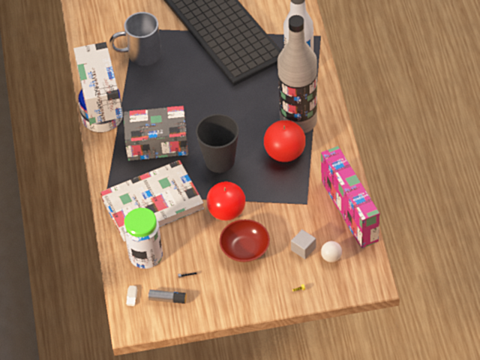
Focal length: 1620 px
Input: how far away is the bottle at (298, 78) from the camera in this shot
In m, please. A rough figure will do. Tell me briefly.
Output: That's 3.1 meters.
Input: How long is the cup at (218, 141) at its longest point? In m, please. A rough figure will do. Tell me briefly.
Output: Around 0.1 meters long.
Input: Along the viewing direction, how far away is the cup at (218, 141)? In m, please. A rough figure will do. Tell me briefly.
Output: 3.2 meters or so.
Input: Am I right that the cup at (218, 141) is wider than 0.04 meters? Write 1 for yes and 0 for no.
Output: 1
